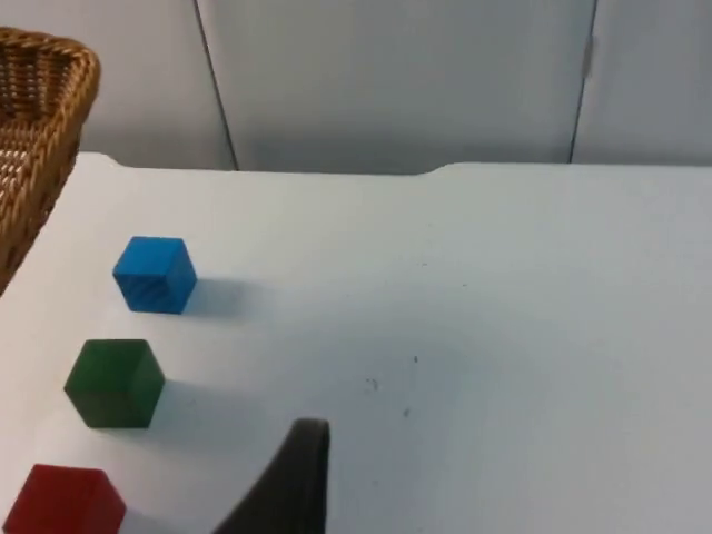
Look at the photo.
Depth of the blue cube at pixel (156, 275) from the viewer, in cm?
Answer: 59.2 centimeters
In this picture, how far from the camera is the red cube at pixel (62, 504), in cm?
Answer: 43.4 centimeters
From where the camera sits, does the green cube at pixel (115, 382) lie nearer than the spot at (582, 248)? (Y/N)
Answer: Y
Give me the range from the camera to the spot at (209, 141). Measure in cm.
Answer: 86.3 centimeters
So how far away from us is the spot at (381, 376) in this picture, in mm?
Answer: 552 millimeters
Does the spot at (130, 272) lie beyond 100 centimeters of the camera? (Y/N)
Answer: N
